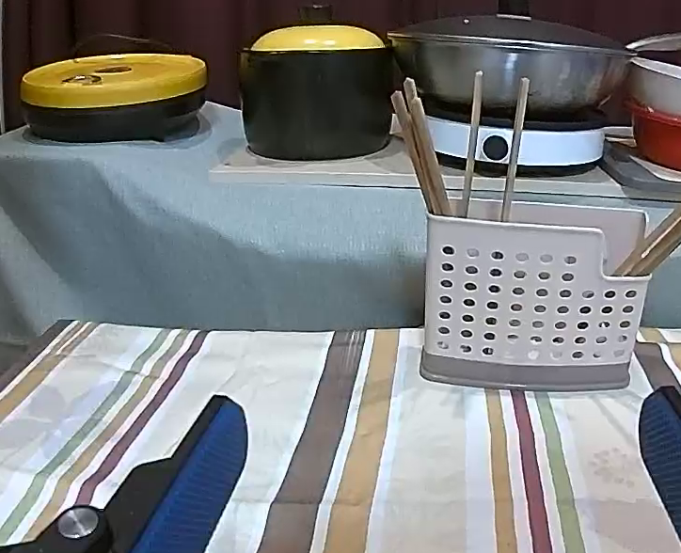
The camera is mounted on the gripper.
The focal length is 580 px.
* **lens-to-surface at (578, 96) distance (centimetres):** 61.0
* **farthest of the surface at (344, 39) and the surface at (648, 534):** surface at (344, 39)
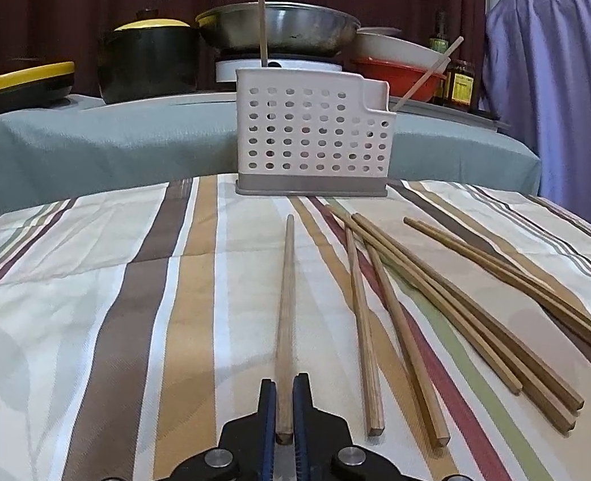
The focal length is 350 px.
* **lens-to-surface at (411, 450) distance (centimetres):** 11.2
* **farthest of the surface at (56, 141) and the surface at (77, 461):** surface at (56, 141)
